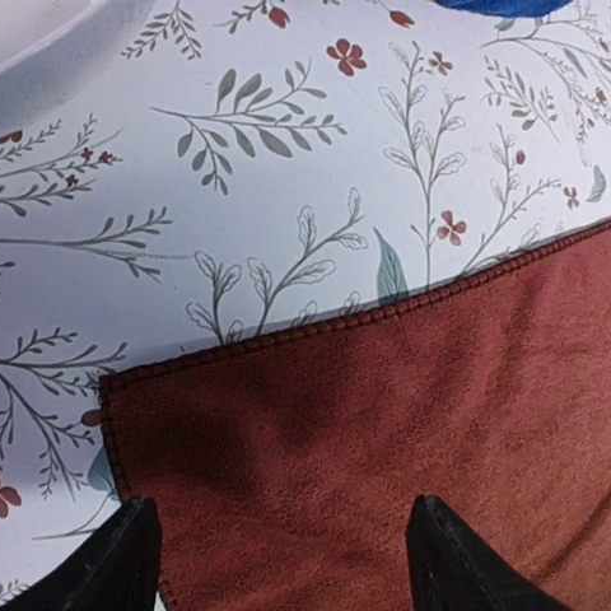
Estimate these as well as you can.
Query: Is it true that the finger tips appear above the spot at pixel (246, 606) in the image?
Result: yes
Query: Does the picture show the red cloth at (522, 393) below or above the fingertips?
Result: above
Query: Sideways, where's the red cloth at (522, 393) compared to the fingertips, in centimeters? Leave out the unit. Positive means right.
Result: 10.2
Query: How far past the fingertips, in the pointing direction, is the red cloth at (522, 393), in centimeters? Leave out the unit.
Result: 6.9
